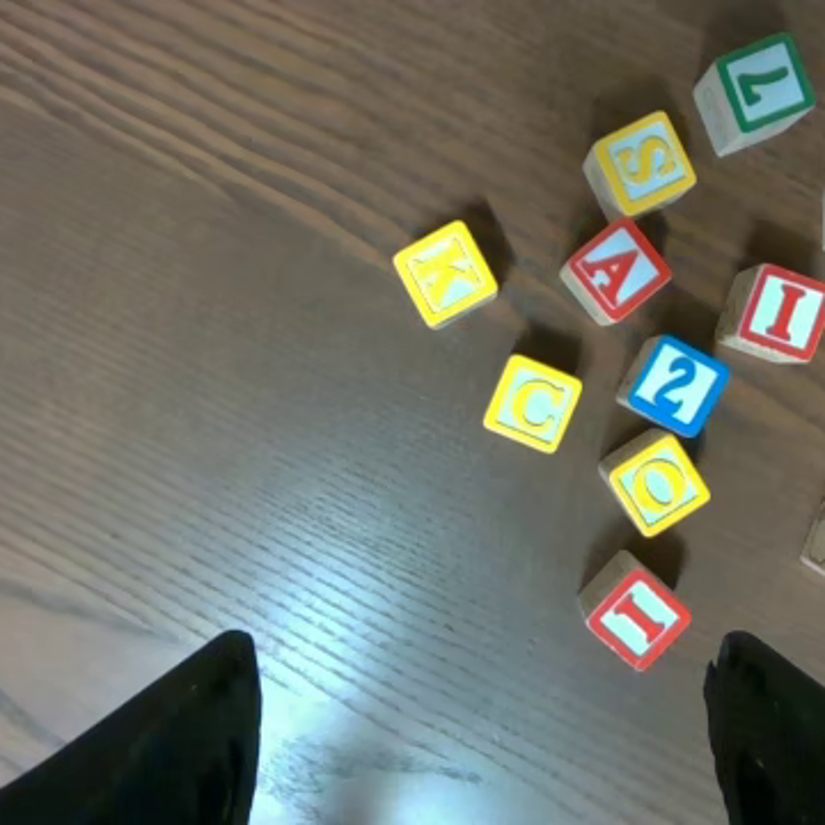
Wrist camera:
**Going to the yellow block seen at (443, 271) after the blue-lettered cube seen at (672, 386), would the gripper head right or left?
A: right
B: left**
B

**If this photo were mirrored top-to-bottom, would the yellow block seen at (443, 271) appear on the right or left of the blue-lettered cube seen at (672, 386)?
A: right
B: left**
B

